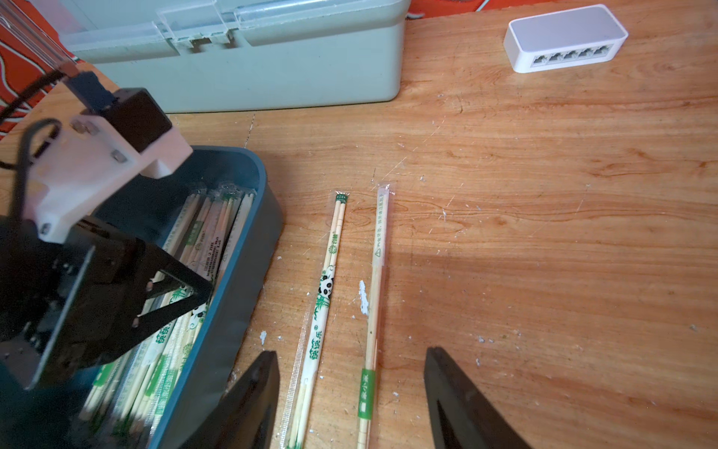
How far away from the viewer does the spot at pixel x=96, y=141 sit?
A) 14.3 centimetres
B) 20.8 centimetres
A)
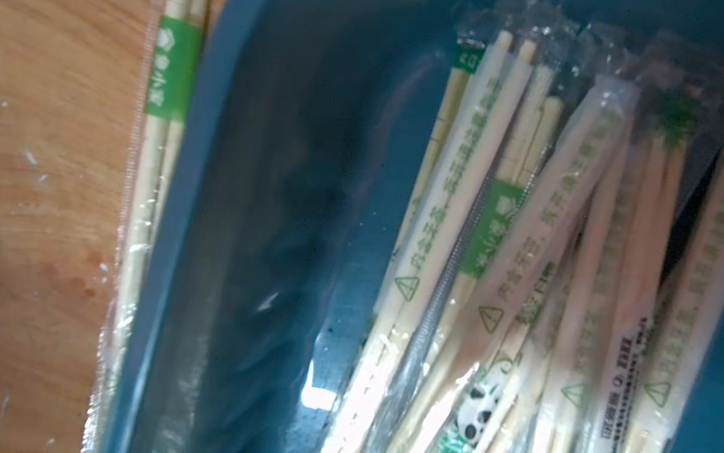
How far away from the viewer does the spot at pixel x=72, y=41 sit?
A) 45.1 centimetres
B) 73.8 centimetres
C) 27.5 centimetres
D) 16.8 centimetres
D)
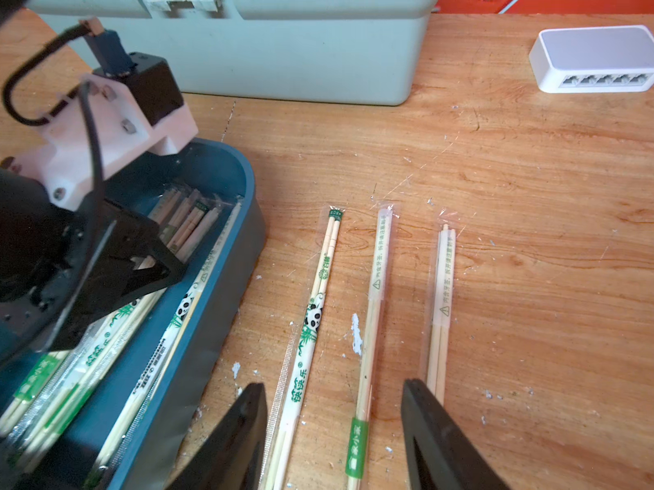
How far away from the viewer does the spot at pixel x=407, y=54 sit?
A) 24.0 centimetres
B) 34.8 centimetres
A)
